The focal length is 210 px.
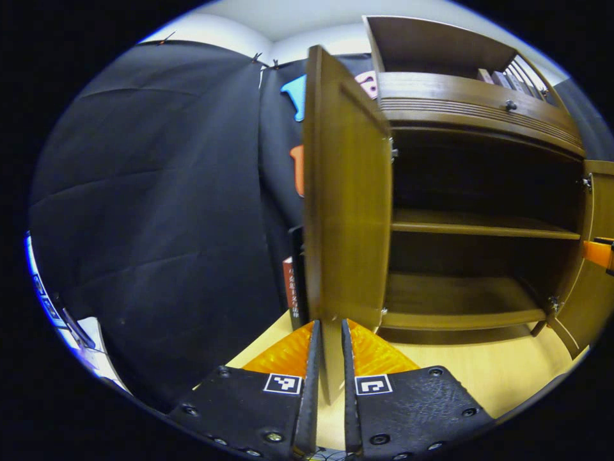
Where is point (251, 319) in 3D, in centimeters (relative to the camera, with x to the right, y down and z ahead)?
(-26.4, 44.4, 81.2)

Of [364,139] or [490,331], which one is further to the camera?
[490,331]

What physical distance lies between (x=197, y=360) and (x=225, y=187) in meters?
0.786

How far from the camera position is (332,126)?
131 millimetres

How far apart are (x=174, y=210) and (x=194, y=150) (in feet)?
0.752

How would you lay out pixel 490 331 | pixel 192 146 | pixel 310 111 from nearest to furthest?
pixel 310 111, pixel 490 331, pixel 192 146

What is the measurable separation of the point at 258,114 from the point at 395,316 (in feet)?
3.136

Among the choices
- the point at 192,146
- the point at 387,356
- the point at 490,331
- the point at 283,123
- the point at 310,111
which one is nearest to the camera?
the point at 387,356

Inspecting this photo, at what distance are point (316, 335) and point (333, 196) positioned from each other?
110mm

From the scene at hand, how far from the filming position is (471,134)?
0.221 meters

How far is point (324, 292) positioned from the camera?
0.144 m

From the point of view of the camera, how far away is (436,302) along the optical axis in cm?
44.7

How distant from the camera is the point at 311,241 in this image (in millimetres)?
138

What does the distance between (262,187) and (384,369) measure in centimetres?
83.3

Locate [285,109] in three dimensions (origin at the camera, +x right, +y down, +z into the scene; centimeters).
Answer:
(-11.3, -58.0, 72.5)

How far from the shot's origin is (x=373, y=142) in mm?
215

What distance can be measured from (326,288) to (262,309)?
83.3 cm

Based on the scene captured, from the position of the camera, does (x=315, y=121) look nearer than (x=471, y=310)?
Yes

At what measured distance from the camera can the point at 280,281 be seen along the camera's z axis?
932mm

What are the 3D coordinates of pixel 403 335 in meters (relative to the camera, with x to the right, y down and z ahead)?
(0.253, 0.332, 0.447)

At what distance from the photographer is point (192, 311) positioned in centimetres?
61.1

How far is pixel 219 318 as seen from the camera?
2.282ft

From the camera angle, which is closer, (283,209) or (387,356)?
(387,356)
